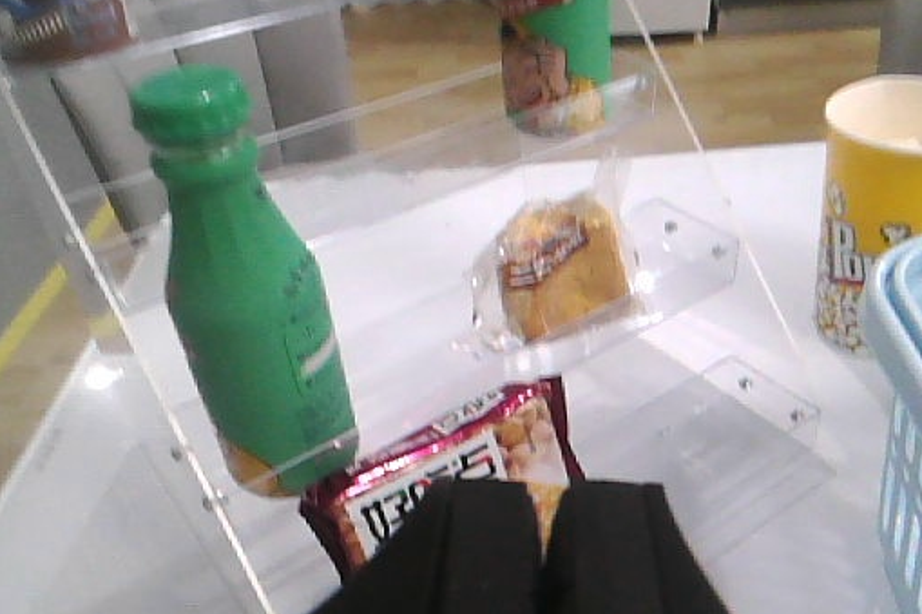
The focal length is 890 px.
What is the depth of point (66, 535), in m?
0.560
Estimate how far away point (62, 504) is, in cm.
58.1
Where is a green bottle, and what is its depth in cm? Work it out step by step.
Position in the image: (243, 290)
Edges: (164, 73), (315, 481)
Span in the image = √((315 − 164)² + (481 − 73)²) = 435 px
Real span ≈ 19.0 cm
Distance from the camera = focal length × real span / span in the image = 890 × 19.0 / 435 = 38.9 cm
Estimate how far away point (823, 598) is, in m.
0.497
